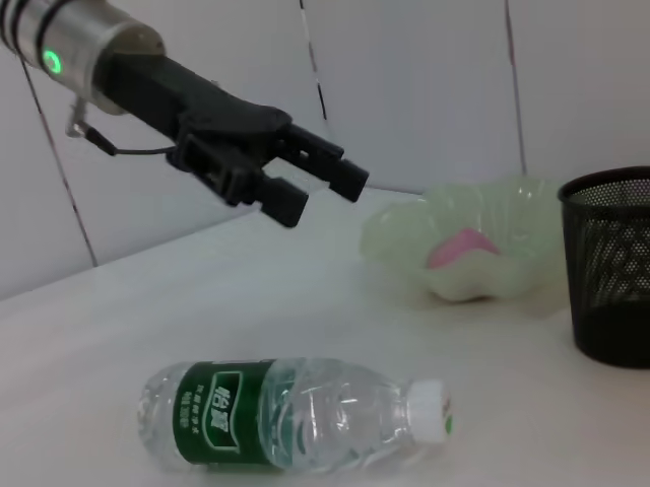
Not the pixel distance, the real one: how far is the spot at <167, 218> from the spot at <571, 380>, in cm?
67.3 cm
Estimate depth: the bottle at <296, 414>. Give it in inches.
About 12.8 in from the camera.
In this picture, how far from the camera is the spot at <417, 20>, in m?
Around 0.737 m.
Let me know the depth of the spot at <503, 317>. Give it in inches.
18.4 in.
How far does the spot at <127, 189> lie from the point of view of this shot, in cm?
87.5 cm, roughly.
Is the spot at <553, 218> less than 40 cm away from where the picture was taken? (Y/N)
N.
